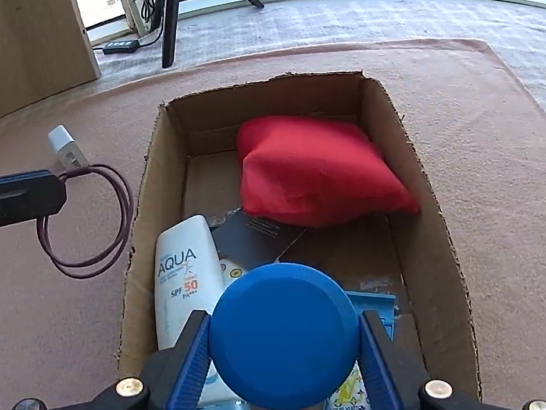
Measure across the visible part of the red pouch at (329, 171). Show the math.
Real size ≈ 8.7 cm
Edge pixels: (242, 171), (391, 171)
Size in the image = 391 - 242 = 149 px
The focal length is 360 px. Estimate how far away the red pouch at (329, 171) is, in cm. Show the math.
Depth = focal length · real size / size in the image = 360 · 8.7 / 149 = 21.0 cm
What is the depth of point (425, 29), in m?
0.414
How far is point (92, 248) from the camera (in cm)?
27.1
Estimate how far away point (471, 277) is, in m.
0.225
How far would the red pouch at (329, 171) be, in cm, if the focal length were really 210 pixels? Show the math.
Depth = focal length · real size / size in the image = 210 · 8.7 / 149 = 12.3 cm
